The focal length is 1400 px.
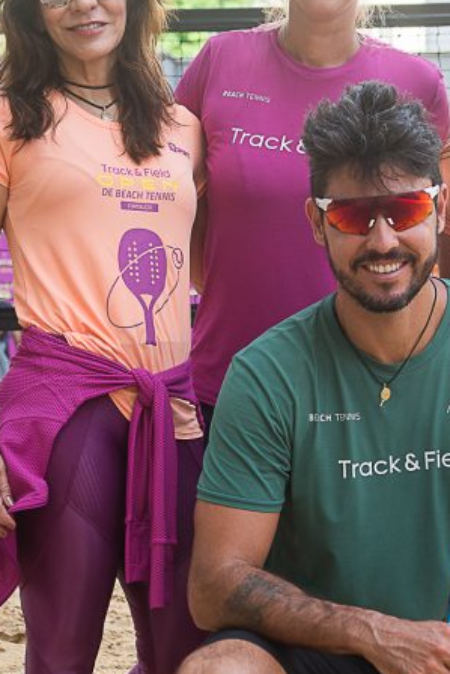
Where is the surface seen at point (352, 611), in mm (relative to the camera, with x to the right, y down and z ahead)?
(219, 472, 2378)

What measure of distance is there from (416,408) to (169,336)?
1.83 feet

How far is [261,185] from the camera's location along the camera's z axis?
293 centimetres

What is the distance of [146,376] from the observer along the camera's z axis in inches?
109

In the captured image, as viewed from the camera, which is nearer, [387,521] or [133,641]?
[387,521]

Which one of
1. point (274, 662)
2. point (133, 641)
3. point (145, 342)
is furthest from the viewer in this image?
point (133, 641)

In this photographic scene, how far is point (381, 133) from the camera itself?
2503mm

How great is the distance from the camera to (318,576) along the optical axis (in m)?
2.54

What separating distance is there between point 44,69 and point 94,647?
3.80 ft

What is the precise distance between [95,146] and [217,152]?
0.28 m

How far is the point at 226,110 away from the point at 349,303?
64 cm

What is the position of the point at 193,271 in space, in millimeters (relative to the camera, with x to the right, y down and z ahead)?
(-69, -145, 3178)

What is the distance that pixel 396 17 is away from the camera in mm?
5152

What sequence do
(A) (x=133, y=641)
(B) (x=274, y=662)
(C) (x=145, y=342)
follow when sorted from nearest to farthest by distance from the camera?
(B) (x=274, y=662), (C) (x=145, y=342), (A) (x=133, y=641)

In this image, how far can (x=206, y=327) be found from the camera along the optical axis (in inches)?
119

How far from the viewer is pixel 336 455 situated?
2513 millimetres

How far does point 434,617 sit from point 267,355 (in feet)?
1.85

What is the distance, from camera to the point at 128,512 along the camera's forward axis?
273 centimetres

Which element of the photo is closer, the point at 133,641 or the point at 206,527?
the point at 206,527

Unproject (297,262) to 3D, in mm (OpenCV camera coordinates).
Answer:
(151, -154, 2945)

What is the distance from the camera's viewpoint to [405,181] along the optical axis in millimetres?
2527

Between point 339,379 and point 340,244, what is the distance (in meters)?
0.24
